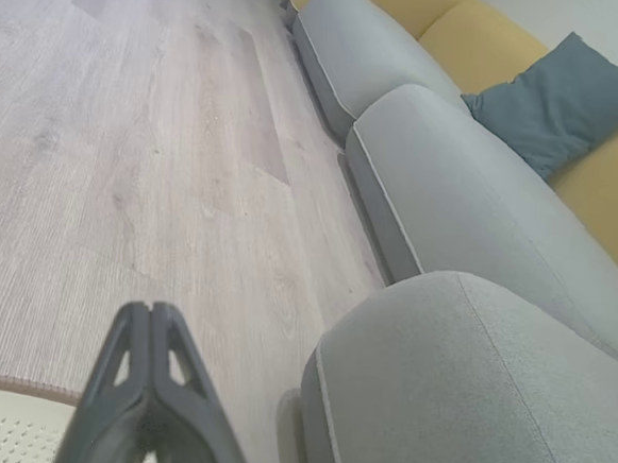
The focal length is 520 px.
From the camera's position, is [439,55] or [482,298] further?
[439,55]

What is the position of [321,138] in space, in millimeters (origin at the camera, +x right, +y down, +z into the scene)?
(35, -329, 1943)

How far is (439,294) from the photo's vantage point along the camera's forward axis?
70.1 cm

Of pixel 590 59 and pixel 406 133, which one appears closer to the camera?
pixel 406 133

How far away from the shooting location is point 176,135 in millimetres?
1209

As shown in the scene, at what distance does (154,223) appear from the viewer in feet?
3.031

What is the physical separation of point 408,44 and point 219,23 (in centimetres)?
78.5

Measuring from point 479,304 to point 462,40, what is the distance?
2245 mm

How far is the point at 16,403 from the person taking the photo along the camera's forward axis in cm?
37.8

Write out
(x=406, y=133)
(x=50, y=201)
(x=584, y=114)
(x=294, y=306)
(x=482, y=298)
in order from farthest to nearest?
1. (x=584, y=114)
2. (x=406, y=133)
3. (x=294, y=306)
4. (x=50, y=201)
5. (x=482, y=298)

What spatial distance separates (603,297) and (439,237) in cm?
34.0

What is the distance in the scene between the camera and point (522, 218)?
4.172 feet

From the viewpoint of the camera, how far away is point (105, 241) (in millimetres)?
794

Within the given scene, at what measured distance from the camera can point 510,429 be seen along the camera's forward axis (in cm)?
54.4

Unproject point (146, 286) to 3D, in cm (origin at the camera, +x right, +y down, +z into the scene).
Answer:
(-25.2, 8.6, 79.0)

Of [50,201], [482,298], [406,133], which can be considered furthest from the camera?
[406,133]

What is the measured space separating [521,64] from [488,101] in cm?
33.5

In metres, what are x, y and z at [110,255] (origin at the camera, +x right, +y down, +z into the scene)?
(-0.310, 0.037, 0.781)

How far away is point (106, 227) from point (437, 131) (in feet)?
3.455

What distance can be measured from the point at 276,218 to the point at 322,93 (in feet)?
3.331

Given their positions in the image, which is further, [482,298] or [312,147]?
[312,147]

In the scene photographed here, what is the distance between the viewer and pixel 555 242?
124.8 centimetres

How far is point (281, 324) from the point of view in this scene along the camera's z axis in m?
0.986
